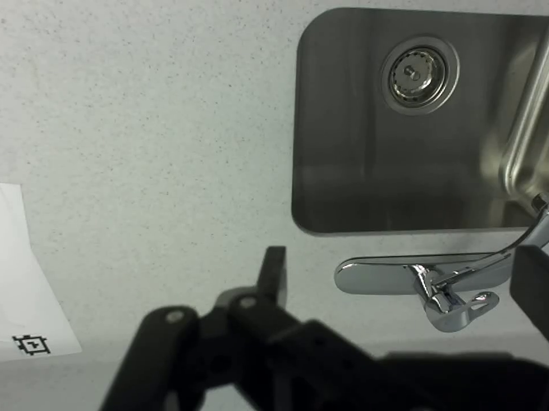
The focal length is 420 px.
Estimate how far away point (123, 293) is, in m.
0.551
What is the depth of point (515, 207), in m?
0.651
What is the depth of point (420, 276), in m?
0.569
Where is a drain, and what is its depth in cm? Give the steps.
Position in the image: (422, 61)
Opposite edges: (420, 37), (420, 113)
Size in the image = 113 − 37 = 76 px
True size ≈ 10.6 cm
Distance from the camera = focal length × true size ÷ size in the image = 420 × 10.6 ÷ 76 = 58.6 cm
